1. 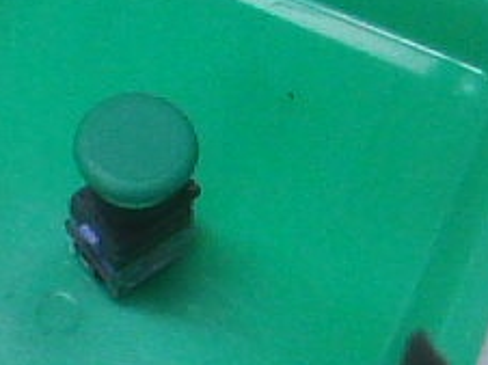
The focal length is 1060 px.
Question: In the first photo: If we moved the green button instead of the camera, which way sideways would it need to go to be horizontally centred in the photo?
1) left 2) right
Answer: 2

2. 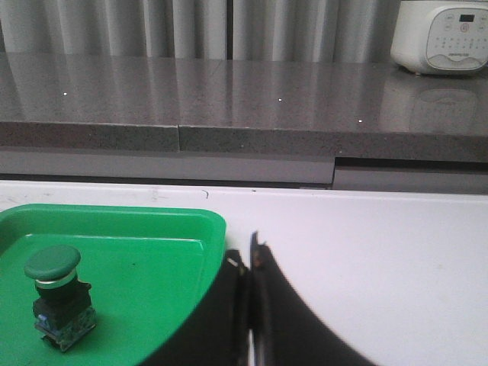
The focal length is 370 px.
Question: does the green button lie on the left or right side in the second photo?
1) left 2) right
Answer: 1

